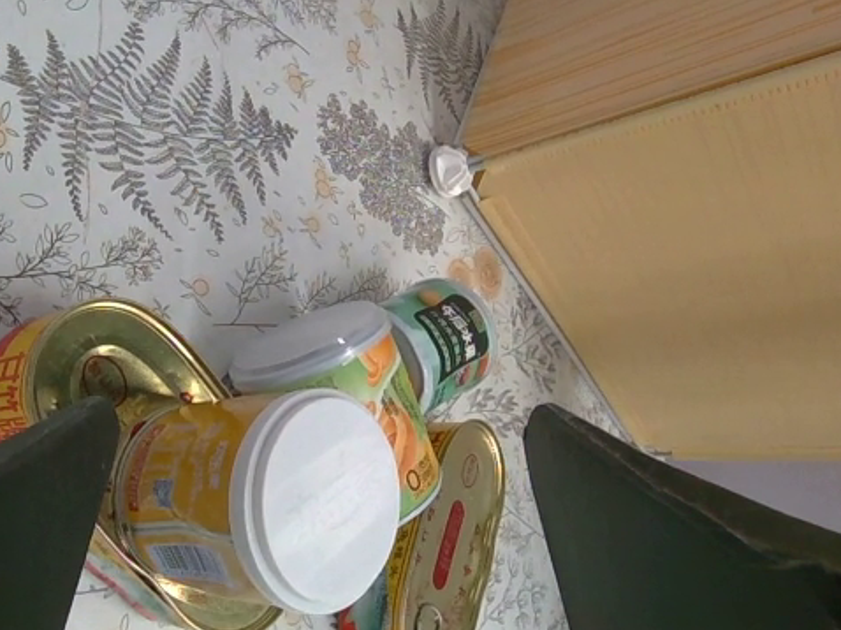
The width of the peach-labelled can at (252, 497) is 2.3 inches.
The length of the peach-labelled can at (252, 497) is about 3.7 inches.
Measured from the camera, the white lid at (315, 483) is 7.8 inches away.
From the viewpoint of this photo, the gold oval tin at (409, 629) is 13.3 inches away.
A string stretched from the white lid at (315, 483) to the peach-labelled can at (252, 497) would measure 0.9 inches.
